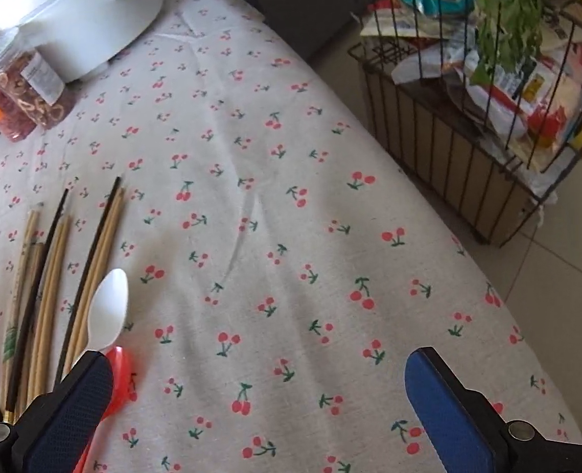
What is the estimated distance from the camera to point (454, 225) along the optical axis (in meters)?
0.549

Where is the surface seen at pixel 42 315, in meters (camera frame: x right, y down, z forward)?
(-0.193, 0.062, 0.247)

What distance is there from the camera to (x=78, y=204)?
0.300 m

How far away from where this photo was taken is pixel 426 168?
1.665 ft

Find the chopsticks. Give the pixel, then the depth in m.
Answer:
[48,301], 0.251 m

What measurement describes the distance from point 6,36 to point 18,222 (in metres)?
0.206

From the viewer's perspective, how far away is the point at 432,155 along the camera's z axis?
0.467 m

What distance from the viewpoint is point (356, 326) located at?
198 mm

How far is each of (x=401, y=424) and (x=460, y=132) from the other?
322 millimetres

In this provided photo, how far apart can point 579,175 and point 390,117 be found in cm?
39.6

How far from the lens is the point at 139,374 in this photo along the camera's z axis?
0.215 m

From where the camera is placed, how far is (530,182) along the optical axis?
0.327 meters

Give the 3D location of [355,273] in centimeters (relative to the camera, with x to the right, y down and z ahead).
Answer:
(3.7, 2.1, 21.4)

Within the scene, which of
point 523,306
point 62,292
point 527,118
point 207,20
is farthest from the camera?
point 523,306

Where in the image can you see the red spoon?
(119, 378)

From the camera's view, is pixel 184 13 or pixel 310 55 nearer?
pixel 184 13

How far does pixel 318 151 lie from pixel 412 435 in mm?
189

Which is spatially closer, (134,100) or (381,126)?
(134,100)

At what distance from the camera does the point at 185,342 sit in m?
0.219
